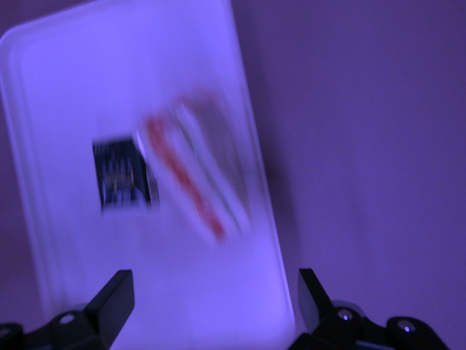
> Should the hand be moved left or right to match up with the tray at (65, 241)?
That's left.
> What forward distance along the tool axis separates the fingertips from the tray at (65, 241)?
15.5 cm or so.
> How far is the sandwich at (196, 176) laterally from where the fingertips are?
Probably 2.1 cm to the left.
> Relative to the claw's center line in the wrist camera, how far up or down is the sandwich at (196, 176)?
Move 4.5 cm up.
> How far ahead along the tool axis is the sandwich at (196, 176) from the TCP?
About 6.6 cm, forward only.
